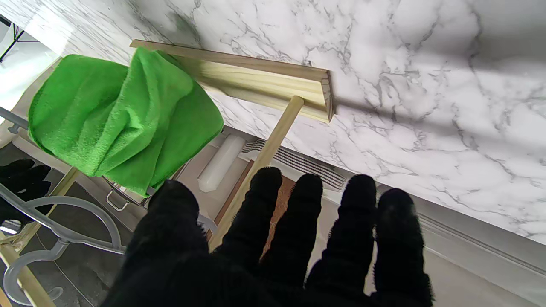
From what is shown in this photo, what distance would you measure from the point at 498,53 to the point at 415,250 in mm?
134

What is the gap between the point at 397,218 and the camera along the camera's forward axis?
0.338 ft

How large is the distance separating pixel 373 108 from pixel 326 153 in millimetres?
193

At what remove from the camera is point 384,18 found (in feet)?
0.502

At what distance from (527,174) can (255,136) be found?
44.5 cm

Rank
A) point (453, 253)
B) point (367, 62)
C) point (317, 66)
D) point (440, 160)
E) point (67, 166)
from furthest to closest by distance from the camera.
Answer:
point (67, 166), point (453, 253), point (440, 160), point (317, 66), point (367, 62)

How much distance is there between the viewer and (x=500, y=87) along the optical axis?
0.156 meters

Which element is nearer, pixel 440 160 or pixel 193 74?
pixel 440 160

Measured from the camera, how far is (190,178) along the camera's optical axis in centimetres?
59.2

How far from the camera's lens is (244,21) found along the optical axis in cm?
21.9

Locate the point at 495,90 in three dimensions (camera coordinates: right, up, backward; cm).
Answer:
(16.0, 5.1, -16.0)

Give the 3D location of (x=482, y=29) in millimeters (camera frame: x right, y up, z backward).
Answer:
(123, 77, -131)

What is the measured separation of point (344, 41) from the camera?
18.5cm

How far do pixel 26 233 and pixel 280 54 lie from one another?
436mm

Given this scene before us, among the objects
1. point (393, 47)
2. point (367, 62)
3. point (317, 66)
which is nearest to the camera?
point (393, 47)

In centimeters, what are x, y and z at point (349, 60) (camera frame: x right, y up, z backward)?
(7.1, 8.9, -20.1)

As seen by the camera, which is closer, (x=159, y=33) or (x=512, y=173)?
(x=512, y=173)

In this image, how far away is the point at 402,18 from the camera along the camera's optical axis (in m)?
0.147

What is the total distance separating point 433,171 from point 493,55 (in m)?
0.200

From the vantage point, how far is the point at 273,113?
0.388m

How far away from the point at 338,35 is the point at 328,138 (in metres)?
0.201

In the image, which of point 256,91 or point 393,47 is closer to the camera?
point 393,47

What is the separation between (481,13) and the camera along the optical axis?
0.124 m
